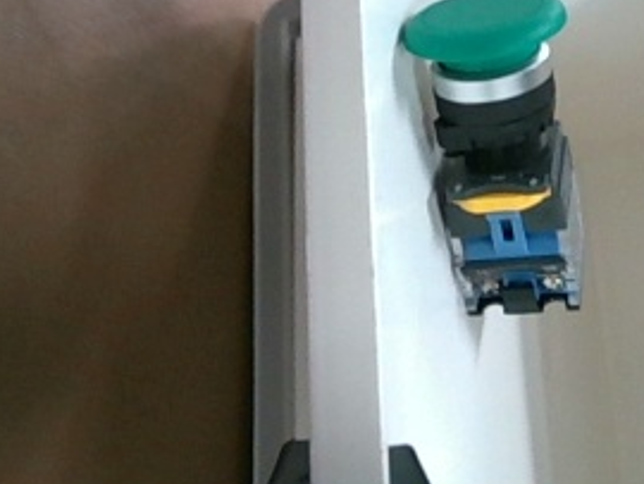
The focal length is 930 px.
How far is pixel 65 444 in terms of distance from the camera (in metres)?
0.229

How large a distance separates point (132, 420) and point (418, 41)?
0.405 feet

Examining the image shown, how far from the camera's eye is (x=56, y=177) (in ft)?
0.771

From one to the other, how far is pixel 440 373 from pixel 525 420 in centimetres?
6.5

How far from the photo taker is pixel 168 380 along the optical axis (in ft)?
0.883

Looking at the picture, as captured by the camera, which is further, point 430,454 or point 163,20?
point 163,20

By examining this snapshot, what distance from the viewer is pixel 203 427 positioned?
11.17 inches

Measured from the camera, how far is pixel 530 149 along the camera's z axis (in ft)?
0.734

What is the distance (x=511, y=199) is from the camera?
0.736 ft

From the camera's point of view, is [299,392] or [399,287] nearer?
[399,287]

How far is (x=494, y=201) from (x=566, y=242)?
2.1 centimetres

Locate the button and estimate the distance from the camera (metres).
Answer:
(499,139), 0.223 metres

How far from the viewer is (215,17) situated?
316 mm

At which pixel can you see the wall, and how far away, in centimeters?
[361, 41], 16.0 centimeters

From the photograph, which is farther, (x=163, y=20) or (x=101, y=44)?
(x=163, y=20)

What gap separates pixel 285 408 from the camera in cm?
29.6

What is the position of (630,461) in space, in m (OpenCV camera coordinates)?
(0.095, 0.067, 0.284)

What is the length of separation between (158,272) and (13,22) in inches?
3.19

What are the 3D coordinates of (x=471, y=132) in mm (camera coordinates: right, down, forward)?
(37, -27, 224)
